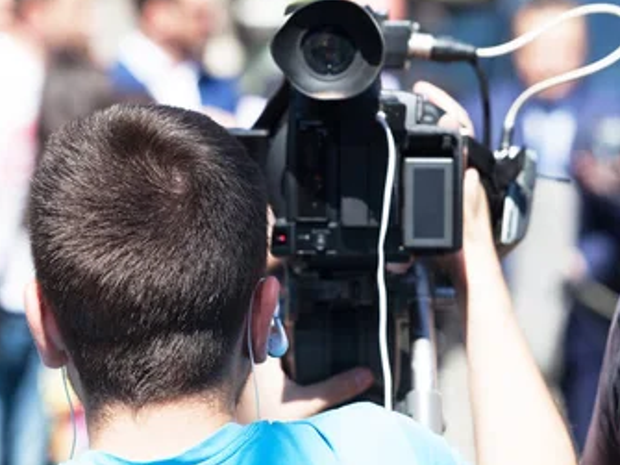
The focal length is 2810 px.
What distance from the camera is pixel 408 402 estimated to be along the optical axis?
13.1 ft

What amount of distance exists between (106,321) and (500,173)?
1.18 meters

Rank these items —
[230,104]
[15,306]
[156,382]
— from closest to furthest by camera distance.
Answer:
1. [156,382]
2. [15,306]
3. [230,104]

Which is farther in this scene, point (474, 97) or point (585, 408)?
point (474, 97)

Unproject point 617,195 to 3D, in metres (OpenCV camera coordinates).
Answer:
(0.96, -0.12, 8.74)

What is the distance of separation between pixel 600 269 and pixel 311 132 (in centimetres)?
490

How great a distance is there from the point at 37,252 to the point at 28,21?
6.21 meters

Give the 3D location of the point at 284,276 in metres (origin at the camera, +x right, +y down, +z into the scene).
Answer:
(-0.04, 0.07, 4.21)

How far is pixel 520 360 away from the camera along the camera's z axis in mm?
3569

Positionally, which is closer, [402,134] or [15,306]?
[402,134]

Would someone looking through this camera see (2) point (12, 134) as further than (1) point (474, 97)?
No

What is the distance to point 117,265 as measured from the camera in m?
3.06

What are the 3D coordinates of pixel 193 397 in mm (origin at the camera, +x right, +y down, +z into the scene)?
(-127, 180, 3073)

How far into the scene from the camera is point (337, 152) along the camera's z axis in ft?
12.9

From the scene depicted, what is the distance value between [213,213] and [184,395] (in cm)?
21

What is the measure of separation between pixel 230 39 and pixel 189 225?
21.0m

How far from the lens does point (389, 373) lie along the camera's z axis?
152 inches

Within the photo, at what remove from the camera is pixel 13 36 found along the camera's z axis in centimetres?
923

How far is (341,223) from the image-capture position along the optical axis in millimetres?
3928

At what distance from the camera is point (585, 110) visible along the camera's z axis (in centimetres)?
994

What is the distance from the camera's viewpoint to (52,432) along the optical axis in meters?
8.34

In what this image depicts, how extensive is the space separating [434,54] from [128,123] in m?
1.05

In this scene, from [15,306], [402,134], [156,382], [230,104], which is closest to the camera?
[156,382]
